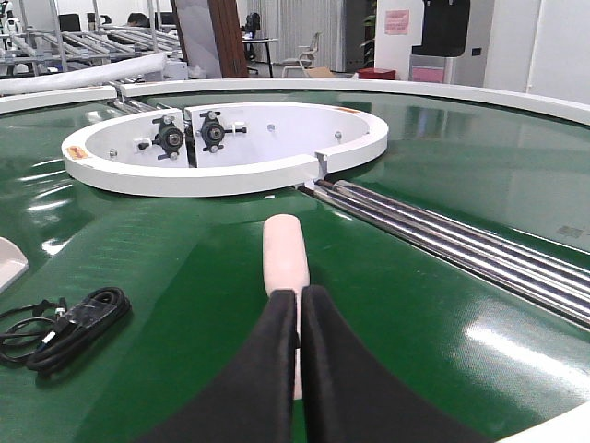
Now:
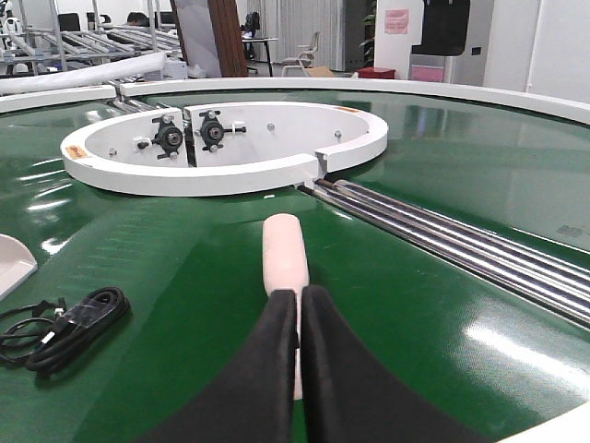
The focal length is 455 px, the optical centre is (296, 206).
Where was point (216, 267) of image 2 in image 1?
[216, 267]
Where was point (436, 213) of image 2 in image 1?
[435, 214]
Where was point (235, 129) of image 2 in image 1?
[235, 130]
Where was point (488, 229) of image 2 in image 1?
[487, 229]
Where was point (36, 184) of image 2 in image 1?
[36, 184]
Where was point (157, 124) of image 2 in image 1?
[157, 124]
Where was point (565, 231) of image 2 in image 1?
[565, 231]
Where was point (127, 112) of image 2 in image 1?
[128, 112]
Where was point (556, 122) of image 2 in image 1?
[556, 123]
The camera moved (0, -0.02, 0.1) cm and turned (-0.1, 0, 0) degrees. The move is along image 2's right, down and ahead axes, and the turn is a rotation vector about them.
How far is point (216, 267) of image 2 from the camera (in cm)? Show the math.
Same point in image 1: (216, 267)
Lens distortion: small
With the camera's turn undone = (216, 267) rotated by (0.1, 0, 0) degrees = (216, 266)
Parallax in y = 266 - 267 = -1 px, too small to triangulate
Depth: about 49.8 cm
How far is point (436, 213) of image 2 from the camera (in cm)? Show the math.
Same point in image 1: (435, 214)
Lens distortion: small
With the camera's turn undone = (435, 214) rotated by (0.1, 0, 0) degrees = (435, 213)
Parallax in x = 435 - 436 = -1 px, too small to triangulate
Depth: about 62.3 cm
